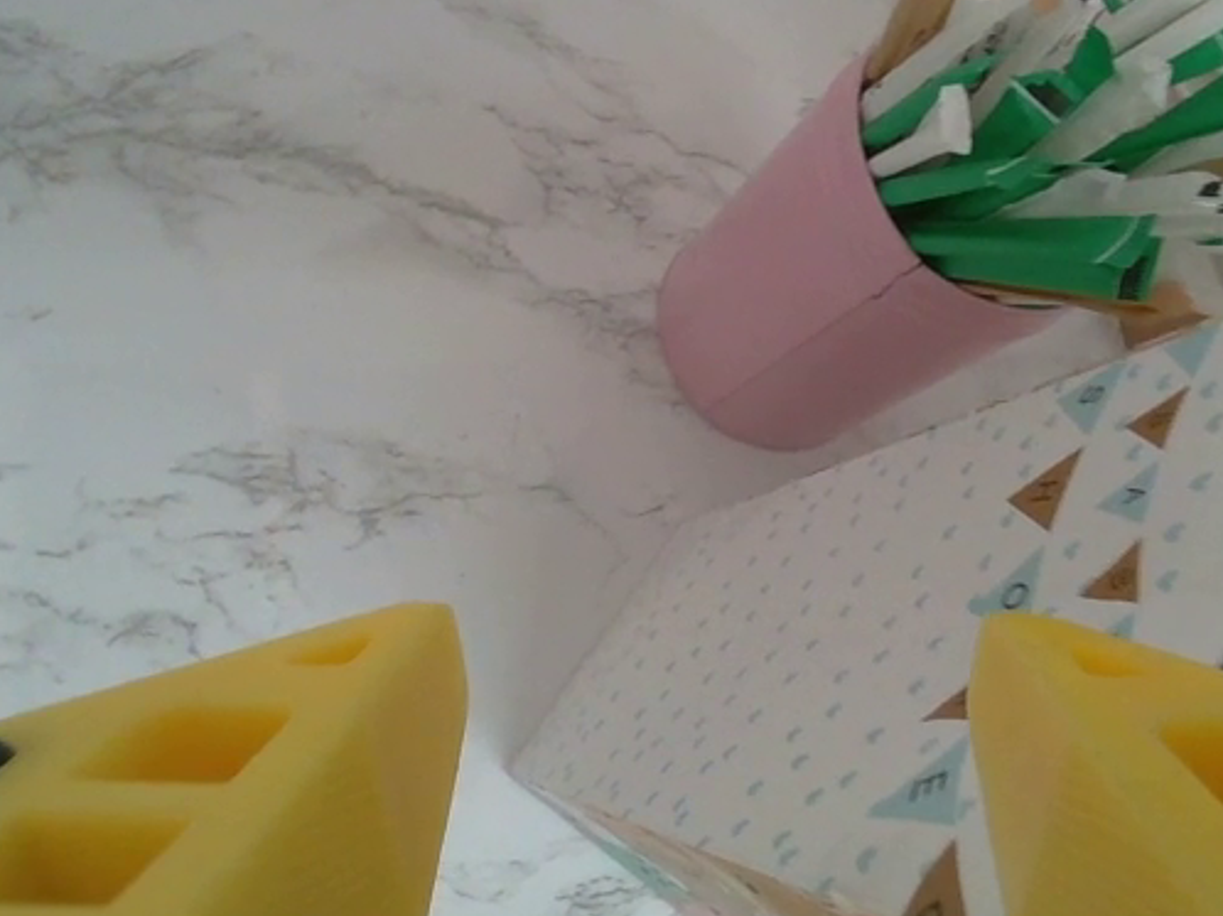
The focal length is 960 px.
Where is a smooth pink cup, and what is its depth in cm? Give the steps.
Pixel: (801, 315)
Opposite edges: (744, 188), (898, 401)
Size in pixels = sqrt((898 - 744)**2 + (401 - 188)**2) = 263 px
Actual size ~ 9.2 cm
Depth = focal length * actual size / size in pixels = 960 * 9.2 / 263 = 33.6 cm
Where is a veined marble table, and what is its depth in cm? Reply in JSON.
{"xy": [249, 143], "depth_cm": 35.4}
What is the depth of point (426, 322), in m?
0.360
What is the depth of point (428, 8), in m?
0.404
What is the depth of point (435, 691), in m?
0.087
